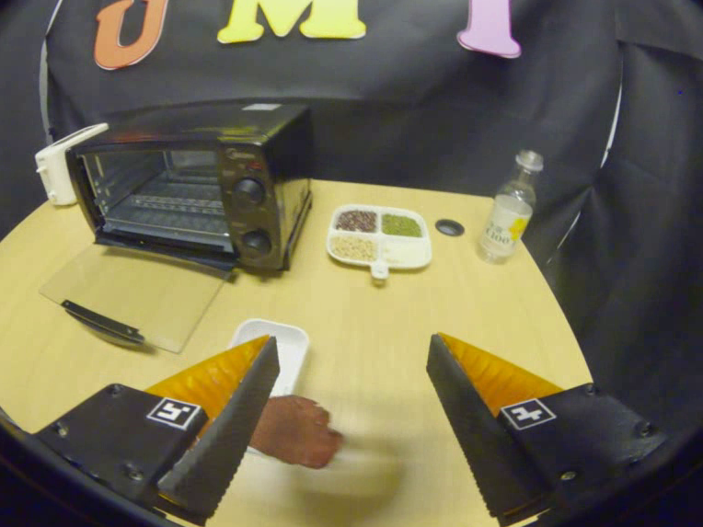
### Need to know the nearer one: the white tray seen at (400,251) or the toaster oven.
The white tray, it seems.

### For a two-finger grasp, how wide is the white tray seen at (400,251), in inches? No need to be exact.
6 inches or so.

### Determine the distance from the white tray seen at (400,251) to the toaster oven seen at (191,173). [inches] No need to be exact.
~17 inches

